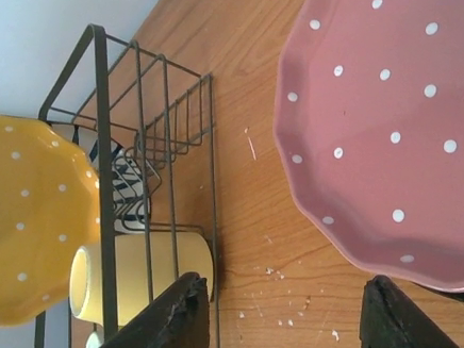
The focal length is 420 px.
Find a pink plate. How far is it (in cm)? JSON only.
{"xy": [447, 123], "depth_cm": 19.9}
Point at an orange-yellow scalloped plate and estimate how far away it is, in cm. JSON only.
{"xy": [19, 195], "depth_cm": 40.2}
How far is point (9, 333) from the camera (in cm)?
76.7
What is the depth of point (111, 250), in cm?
30.1
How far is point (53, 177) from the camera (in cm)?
42.4
